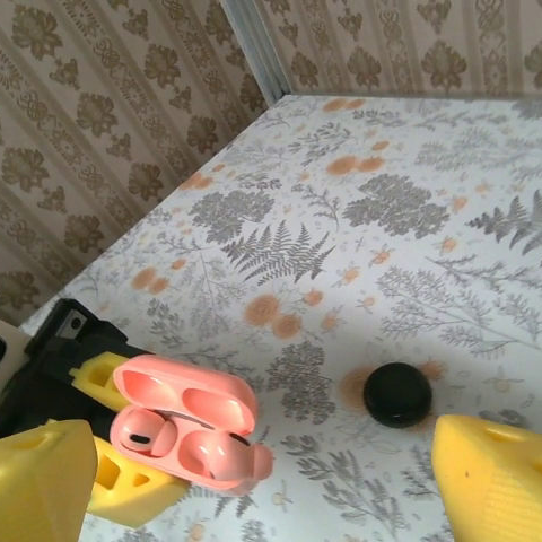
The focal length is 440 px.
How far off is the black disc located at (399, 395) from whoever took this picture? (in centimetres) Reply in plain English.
The black disc located at (399, 395) has a depth from the camera of 31.2 centimetres.
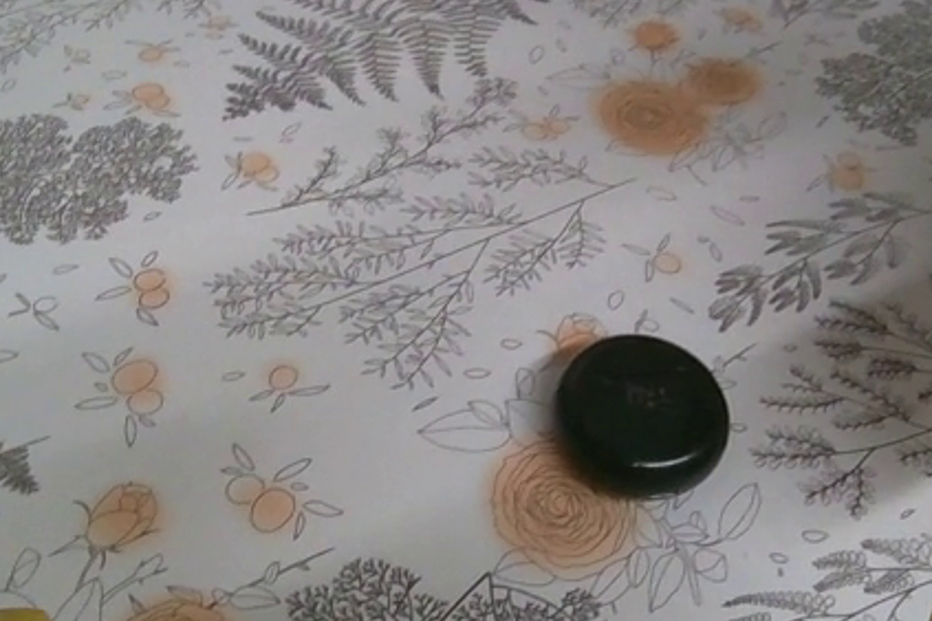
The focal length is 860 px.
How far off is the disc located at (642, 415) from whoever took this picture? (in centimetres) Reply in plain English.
The disc located at (642, 415) has a depth from the camera of 23.0 centimetres.
